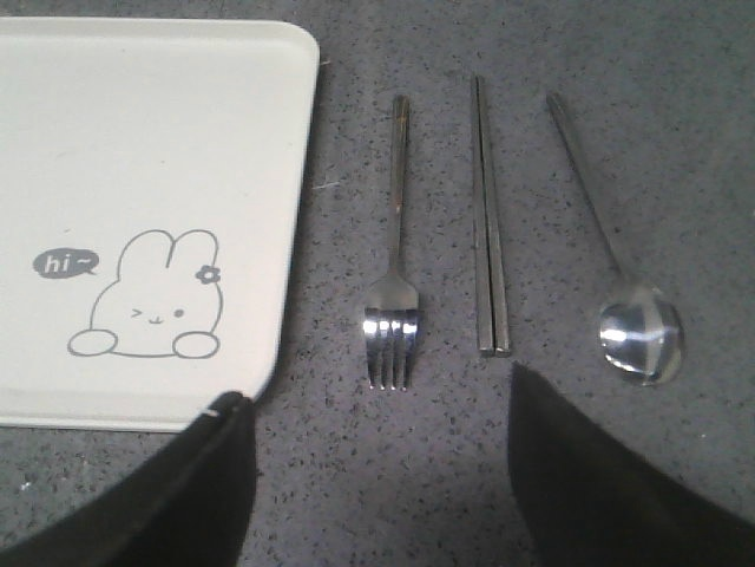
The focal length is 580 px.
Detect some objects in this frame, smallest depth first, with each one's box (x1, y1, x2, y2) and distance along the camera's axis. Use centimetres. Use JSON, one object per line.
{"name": "silver spoon", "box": [546, 92, 683, 385], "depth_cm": 26.1}
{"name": "metal chopstick", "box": [472, 76, 511, 357], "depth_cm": 26.2}
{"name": "silver fork", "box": [363, 96, 419, 390], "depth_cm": 26.5}
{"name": "white tray", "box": [0, 18, 319, 431], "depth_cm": 32.0}

